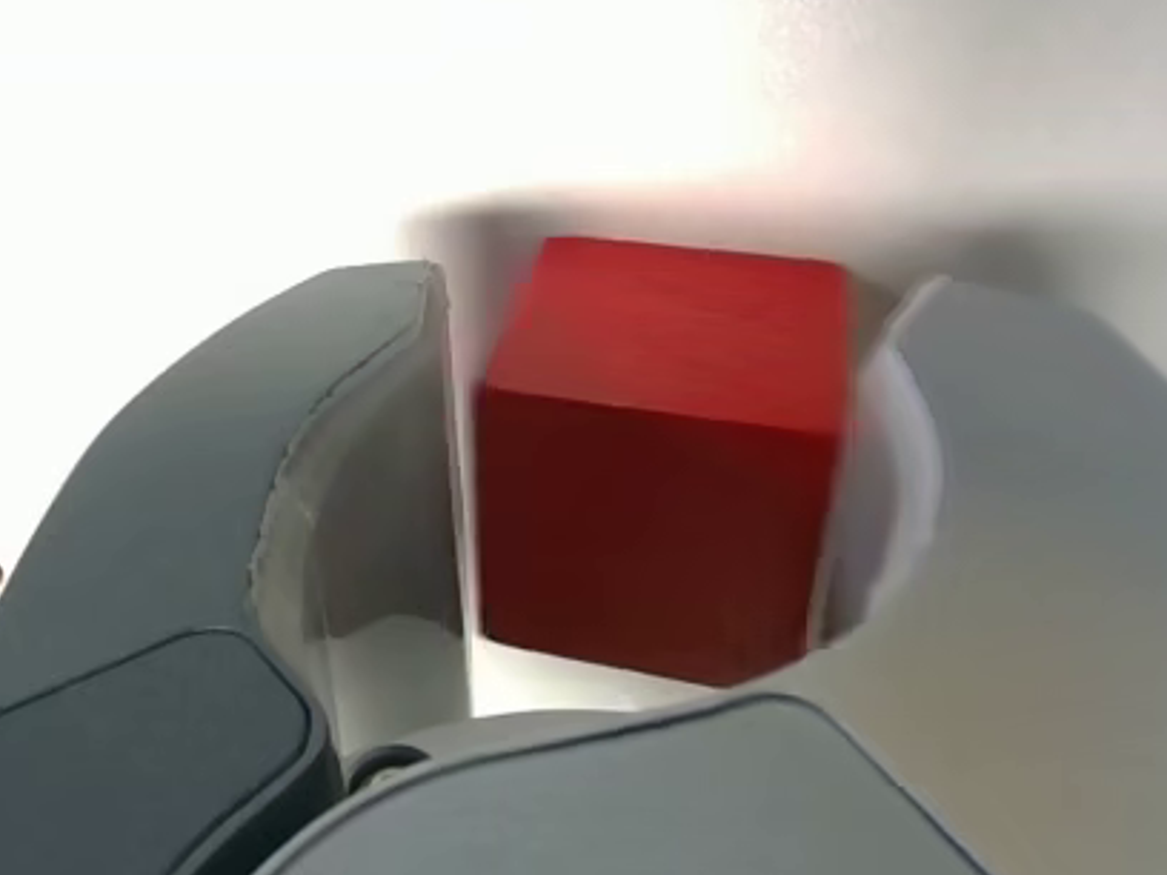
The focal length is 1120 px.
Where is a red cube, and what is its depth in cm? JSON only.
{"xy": [670, 444], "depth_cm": 11.6}
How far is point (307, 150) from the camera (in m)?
0.160
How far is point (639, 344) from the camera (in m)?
0.126
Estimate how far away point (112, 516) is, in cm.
8.6
